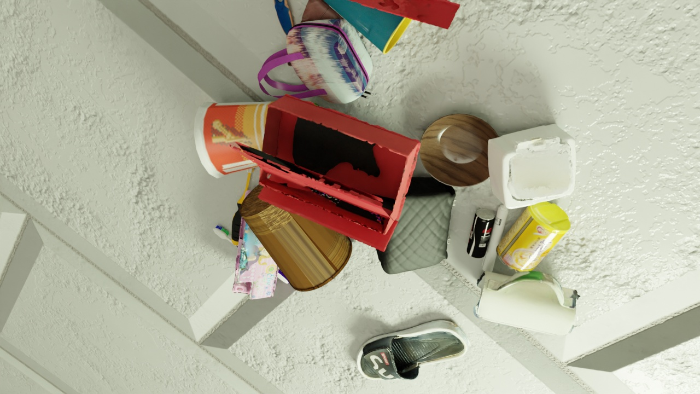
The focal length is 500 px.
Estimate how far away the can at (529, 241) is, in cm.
77.3
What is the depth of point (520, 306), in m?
0.752
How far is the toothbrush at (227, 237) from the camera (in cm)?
101.2
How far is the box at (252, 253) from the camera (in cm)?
94.6
